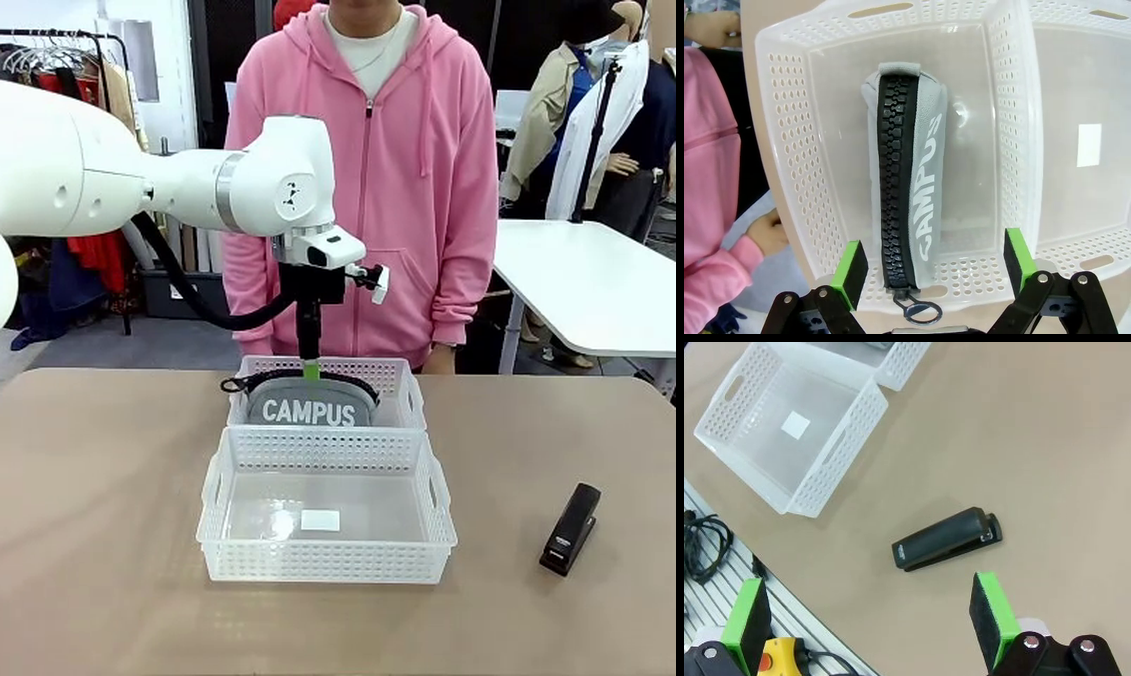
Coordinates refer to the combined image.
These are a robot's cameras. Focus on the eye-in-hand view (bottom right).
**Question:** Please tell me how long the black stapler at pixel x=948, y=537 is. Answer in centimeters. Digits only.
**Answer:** 12.1

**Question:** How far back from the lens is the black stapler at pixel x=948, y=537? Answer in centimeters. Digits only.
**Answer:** 38.1

